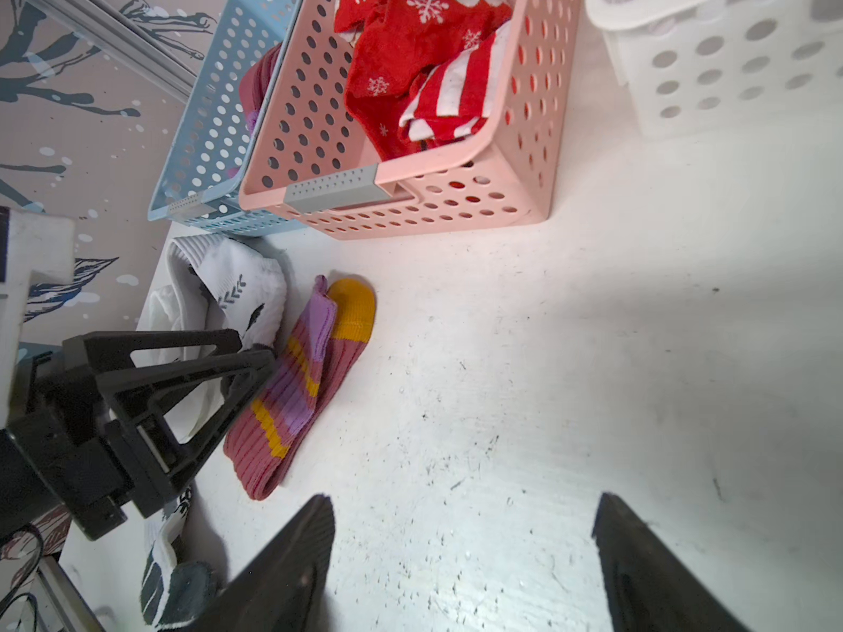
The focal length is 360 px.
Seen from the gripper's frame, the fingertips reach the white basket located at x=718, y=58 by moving 0.096 metres right, 0.106 metres up and 0.100 metres forward.
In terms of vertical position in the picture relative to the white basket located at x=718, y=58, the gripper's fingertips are further down.
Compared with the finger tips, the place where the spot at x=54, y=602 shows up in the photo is lower.
